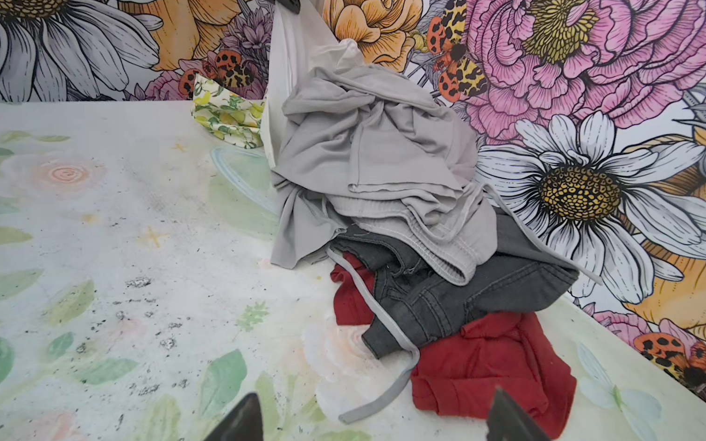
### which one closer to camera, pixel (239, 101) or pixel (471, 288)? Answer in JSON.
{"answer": "pixel (471, 288)"}

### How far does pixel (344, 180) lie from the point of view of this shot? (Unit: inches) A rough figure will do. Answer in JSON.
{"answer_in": 15}

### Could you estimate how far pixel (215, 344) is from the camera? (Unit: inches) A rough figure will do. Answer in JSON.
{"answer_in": 11}

